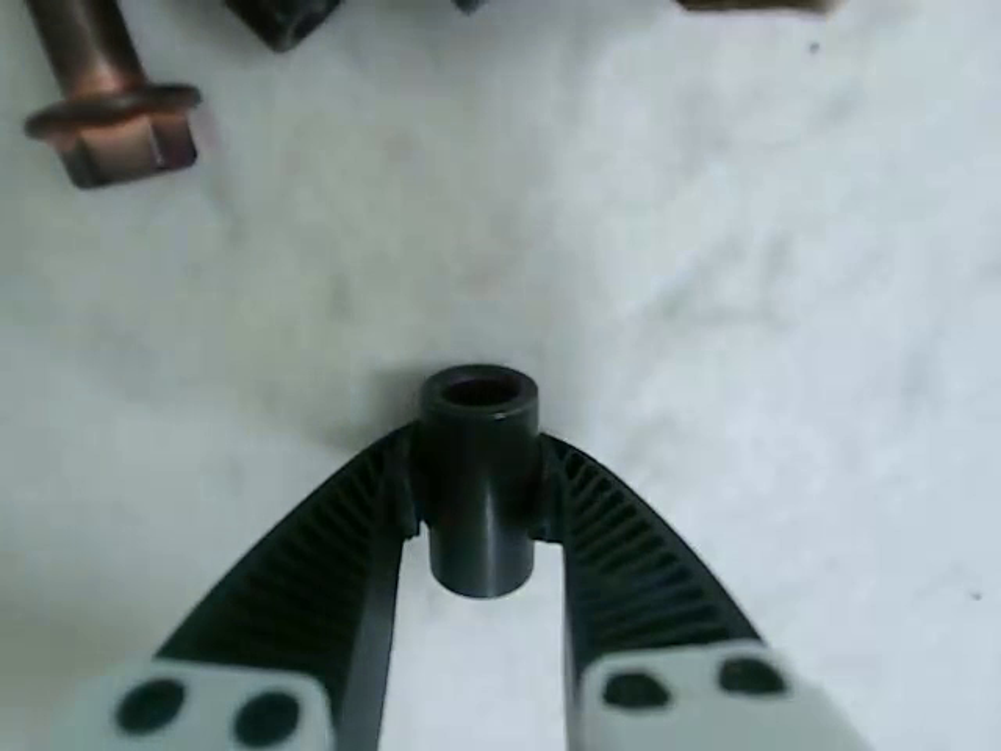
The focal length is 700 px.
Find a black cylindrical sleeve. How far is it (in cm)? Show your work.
Location: (479, 501)
Edge pixels: (477, 365), (477, 598)
Span in the image = 598 - 365 = 233 px
True span ≈ 4.3 cm
Distance from the camera = focal length * true span / span in the image = 700 * 4.3 / 233 = 12.9 cm
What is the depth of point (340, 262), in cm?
12.2
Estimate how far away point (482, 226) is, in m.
0.119
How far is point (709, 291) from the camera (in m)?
0.125
